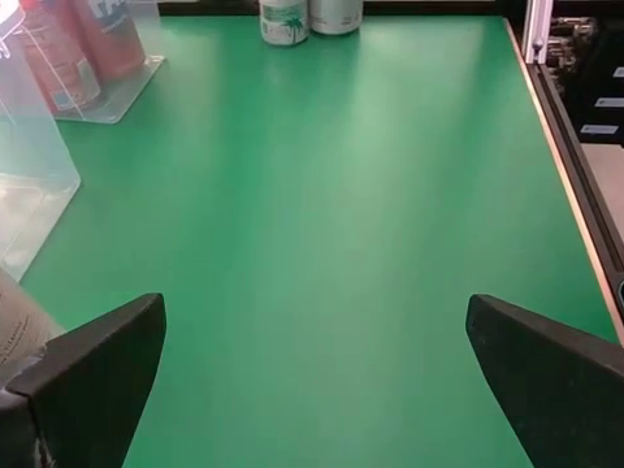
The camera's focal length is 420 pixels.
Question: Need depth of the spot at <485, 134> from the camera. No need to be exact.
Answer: The spot at <485, 134> has a depth from the camera of 0.41m.

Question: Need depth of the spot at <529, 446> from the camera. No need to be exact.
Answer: The spot at <529, 446> has a depth from the camera of 0.09m.

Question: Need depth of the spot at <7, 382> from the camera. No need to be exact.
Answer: The spot at <7, 382> has a depth from the camera of 0.06m.

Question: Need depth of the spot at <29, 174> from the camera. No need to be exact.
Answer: The spot at <29, 174> has a depth from the camera of 0.31m.

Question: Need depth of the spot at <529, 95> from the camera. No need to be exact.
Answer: The spot at <529, 95> has a depth from the camera of 0.44m.

